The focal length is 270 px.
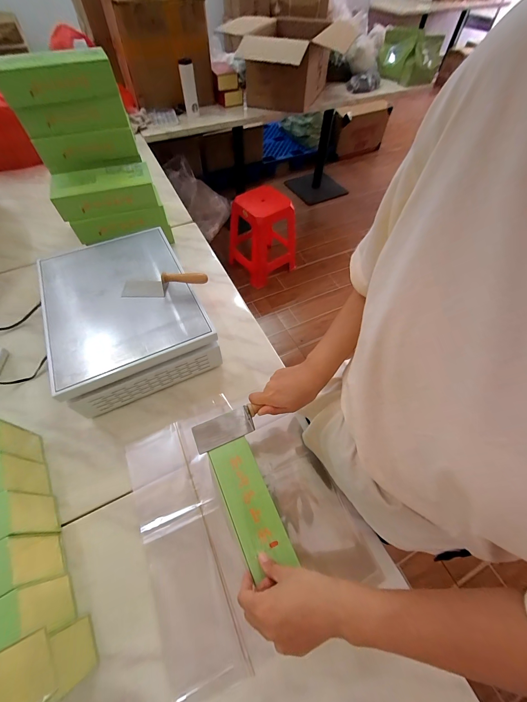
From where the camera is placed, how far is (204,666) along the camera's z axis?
39.5cm

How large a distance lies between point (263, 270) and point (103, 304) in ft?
4.490

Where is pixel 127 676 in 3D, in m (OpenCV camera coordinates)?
(-0.200, 0.480, 0.392)

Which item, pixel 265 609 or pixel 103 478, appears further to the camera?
pixel 103 478

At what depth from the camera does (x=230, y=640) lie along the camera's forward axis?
409 mm

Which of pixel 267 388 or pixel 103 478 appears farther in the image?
pixel 103 478

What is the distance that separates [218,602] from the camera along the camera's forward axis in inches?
17.04

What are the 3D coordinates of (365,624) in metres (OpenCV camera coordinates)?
(0.101, 0.270, 0.265)

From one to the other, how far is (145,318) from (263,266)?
4.670 feet

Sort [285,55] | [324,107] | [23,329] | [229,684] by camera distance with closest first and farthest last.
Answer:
[229,684] < [23,329] < [285,55] < [324,107]

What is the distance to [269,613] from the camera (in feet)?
0.952

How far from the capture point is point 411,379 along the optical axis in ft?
0.843

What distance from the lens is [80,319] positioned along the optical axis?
56.4cm

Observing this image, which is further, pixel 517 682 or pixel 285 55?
pixel 285 55

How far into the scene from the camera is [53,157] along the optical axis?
2.473ft

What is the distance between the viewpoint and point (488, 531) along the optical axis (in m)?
0.239

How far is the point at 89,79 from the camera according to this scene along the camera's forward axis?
66.6 centimetres

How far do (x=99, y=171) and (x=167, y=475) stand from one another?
0.838 m

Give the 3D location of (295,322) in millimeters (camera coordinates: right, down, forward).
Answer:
(199, -171, 1678)

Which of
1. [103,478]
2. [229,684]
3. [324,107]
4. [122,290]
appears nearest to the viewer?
[229,684]

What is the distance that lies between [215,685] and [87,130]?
121.4cm

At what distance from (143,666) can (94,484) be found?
11.44 inches

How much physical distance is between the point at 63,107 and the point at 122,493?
0.934m
